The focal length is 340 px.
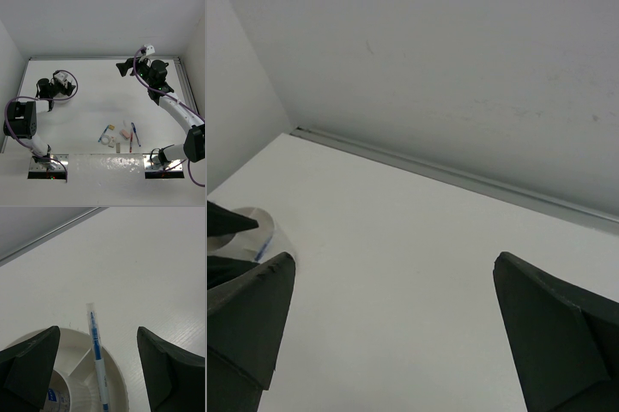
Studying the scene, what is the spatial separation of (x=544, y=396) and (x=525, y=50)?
466 millimetres

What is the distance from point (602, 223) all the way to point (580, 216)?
0.104 ft

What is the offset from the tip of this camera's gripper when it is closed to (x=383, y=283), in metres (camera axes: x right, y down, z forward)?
(-0.036, 0.092, 0.362)

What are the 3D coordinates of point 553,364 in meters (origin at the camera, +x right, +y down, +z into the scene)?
(0.039, 0.044, 0.095)

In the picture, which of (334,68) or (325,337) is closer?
(325,337)

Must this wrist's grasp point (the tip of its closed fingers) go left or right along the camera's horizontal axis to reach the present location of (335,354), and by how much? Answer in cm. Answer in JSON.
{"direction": "left", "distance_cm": 9.6}

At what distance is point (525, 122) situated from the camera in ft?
1.779

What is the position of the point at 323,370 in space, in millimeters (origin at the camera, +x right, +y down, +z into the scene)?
(-118, 216, 435)

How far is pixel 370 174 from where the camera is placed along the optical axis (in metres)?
0.681

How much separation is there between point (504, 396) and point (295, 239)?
410 mm

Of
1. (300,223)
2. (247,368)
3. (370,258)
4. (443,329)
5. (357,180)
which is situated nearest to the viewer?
(247,368)

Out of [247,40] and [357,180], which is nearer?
[357,180]

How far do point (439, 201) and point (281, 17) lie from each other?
48.7cm

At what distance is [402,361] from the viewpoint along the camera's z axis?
42.8 cm

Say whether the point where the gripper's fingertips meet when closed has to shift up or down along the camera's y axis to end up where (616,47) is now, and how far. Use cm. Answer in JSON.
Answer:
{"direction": "up", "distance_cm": 21.2}

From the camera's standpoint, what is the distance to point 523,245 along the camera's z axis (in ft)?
1.695

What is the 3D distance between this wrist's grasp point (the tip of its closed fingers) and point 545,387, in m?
0.074

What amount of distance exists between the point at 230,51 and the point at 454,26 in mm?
546

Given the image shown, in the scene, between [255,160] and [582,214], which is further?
[255,160]

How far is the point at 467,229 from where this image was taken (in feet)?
1.811

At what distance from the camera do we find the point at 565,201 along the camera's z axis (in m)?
0.578

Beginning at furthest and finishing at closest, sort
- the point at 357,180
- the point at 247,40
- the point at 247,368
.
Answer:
1. the point at 247,40
2. the point at 357,180
3. the point at 247,368

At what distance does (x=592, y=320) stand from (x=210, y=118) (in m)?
0.878

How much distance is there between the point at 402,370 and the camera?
422 mm

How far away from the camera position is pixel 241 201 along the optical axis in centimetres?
69.1

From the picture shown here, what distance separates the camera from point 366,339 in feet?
1.494

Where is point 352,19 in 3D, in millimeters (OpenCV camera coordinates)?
(-105, -323, 578)
